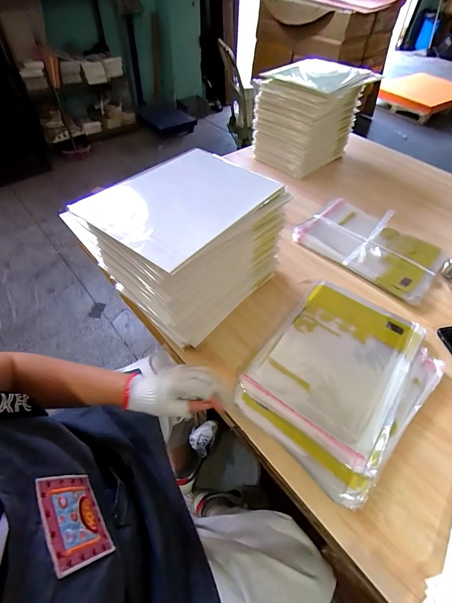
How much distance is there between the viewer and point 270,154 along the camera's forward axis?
102.6 cm

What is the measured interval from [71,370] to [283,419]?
34.9 cm

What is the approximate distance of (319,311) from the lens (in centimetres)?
64.3

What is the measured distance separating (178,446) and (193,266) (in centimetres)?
59.0

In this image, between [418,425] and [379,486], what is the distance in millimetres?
131

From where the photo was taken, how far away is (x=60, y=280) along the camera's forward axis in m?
1.630

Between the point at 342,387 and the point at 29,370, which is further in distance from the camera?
the point at 342,387

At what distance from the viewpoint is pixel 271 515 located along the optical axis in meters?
0.574

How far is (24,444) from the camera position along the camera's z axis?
282 millimetres

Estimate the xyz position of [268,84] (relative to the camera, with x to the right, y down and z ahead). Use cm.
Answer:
(12.9, -65.2, 89.3)

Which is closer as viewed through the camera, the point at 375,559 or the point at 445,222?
the point at 375,559

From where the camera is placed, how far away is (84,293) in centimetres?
160.9

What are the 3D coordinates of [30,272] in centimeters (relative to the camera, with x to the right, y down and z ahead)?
(-106.8, -16.0, 161.9)

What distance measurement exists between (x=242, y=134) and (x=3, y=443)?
2722mm

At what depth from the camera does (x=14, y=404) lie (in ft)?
0.965

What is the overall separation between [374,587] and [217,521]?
27.2cm

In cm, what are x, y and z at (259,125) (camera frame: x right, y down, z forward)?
(10.7, -56.6, 95.4)

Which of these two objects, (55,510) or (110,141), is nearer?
(55,510)

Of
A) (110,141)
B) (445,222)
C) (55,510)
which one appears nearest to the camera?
(55,510)

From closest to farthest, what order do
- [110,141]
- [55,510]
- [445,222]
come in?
1. [55,510]
2. [445,222]
3. [110,141]

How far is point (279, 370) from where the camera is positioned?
555mm

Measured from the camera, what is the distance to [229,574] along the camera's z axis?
17.92 inches

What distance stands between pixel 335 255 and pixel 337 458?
0.472m
